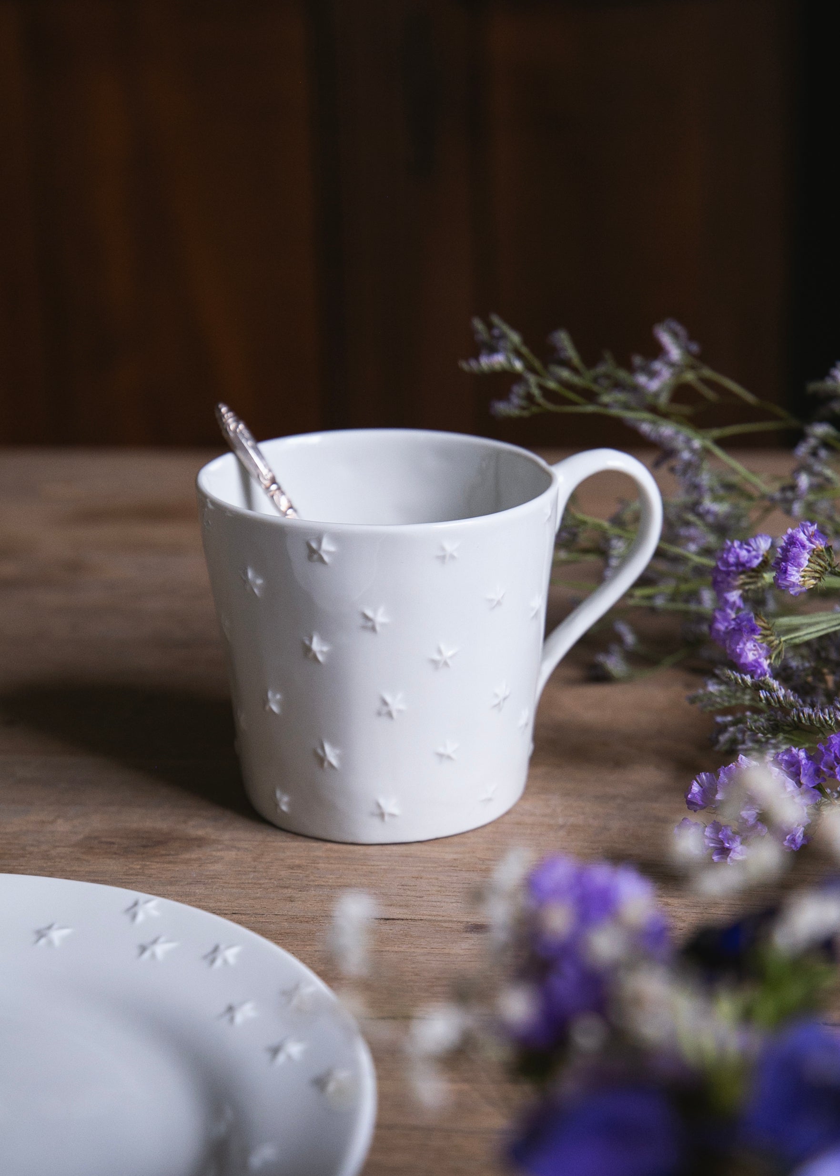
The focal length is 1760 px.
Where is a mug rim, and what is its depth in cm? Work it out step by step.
Location: (382, 527)
Opposite edges: (199, 491), (555, 478)
Size in pixels = √((555 − 199)² + (491 − 478)²) = 356 px
Actual size ≈ 8.3 cm
Distance = focal length × actual size / size in pixels = 1760 × 8.3 / 356 = 41.0 cm
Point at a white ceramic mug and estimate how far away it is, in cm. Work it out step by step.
Location: (395, 623)
Opposite edges: (304, 832), (473, 436)
Size in pixels = √((473 − 304)² + (832 − 436)²) = 431 px
Actual size ≈ 10.4 cm
Distance = focal length × actual size / size in pixels = 1760 × 10.4 / 431 = 42.5 cm
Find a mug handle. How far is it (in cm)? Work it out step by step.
Location: (628, 562)
Opposite edges: (539, 696), (628, 454)
Size in pixels = √((628 − 539)² + (696 − 454)²) = 258 px
Actual size ≈ 6.8 cm
Distance = focal length × actual size / size in pixels = 1760 × 6.8 / 258 = 46.4 cm
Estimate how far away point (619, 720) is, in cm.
49.9
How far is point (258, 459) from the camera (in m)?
0.46
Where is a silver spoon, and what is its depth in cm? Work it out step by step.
Location: (253, 459)
Opposite edges: (217, 405), (292, 518)
Size in pixels = √((292 − 217)² + (518 − 405)²) = 136 px
Actual size ≈ 3.6 cm
Distance = focal length × actual size / size in pixels = 1760 × 3.6 / 136 = 46.6 cm
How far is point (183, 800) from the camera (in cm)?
45.1
